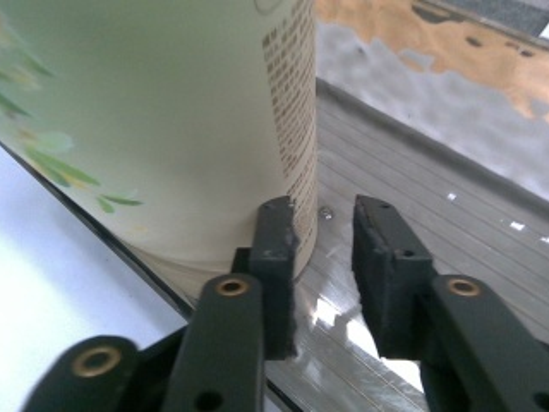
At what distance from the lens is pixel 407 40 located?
0.17 m

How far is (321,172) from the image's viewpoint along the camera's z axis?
204 mm

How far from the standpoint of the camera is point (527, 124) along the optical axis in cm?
15.8

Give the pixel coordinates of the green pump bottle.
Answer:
[141, 112]

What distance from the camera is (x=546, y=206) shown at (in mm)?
178

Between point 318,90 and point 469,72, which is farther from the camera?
point 318,90

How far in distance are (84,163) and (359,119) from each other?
17.5 centimetres

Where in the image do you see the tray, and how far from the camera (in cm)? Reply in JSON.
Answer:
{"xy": [479, 213], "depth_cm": 18.2}

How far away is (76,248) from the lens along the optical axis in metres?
0.20

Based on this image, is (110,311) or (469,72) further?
(110,311)

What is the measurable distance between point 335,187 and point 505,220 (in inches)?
3.37

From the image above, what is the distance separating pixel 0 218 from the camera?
215mm

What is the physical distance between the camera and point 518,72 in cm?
14.4

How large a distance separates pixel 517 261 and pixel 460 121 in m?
0.07

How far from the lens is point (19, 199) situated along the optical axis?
219 mm

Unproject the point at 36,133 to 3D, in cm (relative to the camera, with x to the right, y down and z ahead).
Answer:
(-3.9, -1.2, 6.2)

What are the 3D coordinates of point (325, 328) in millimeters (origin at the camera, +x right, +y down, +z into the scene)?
(23, 55, 166)

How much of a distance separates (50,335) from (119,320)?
0.03 m

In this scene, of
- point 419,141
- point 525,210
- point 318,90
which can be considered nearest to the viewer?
point 525,210
